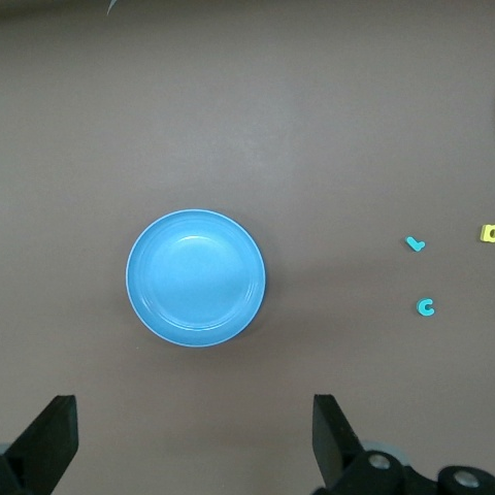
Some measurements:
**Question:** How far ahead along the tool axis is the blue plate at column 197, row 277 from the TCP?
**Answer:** ~16.5 inches

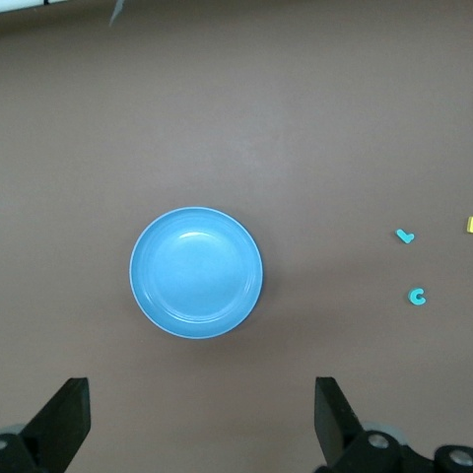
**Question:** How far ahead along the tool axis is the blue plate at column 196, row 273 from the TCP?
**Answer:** ~16.4 inches

